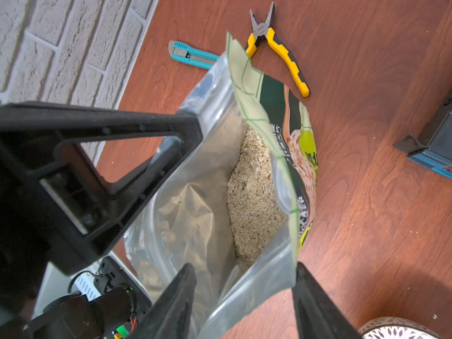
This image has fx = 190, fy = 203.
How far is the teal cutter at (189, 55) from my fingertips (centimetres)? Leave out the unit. 40.0
